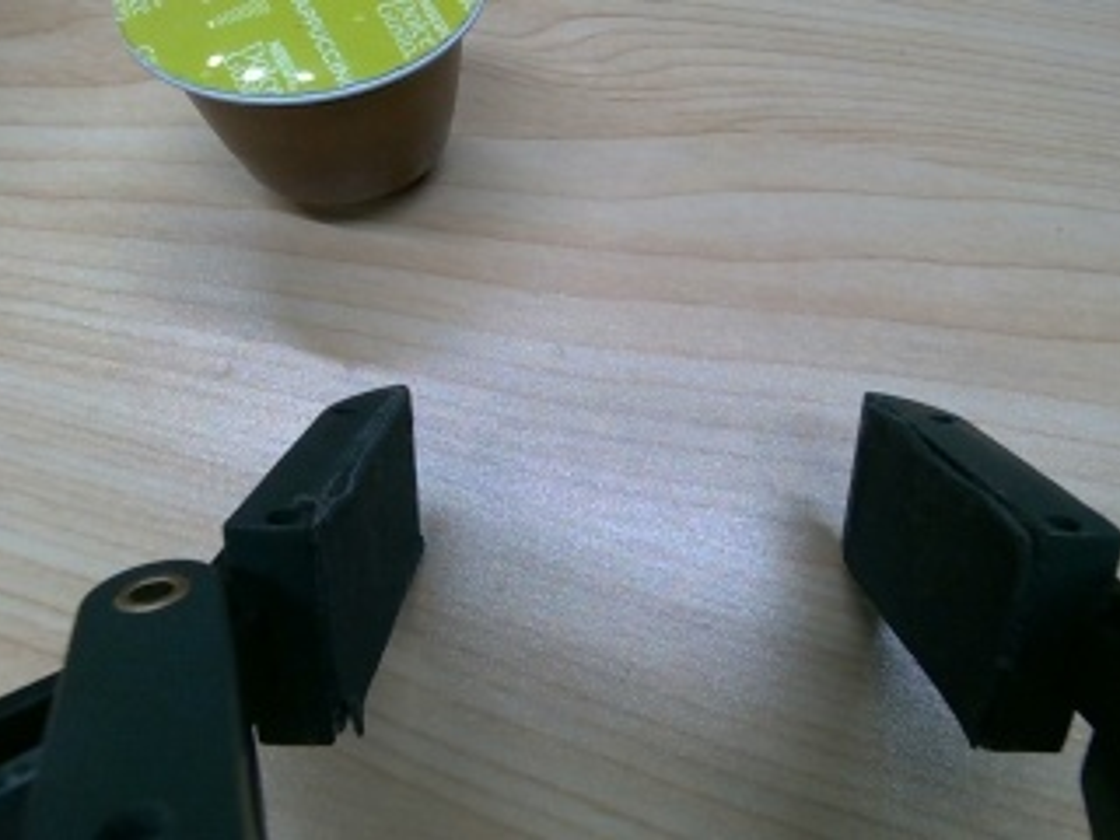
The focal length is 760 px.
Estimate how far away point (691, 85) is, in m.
0.155
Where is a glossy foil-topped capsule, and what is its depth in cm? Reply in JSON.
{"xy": [320, 78], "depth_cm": 10.0}
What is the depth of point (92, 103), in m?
0.149
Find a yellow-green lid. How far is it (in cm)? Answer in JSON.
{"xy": [246, 50], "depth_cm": 10.2}
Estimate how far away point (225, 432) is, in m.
0.115
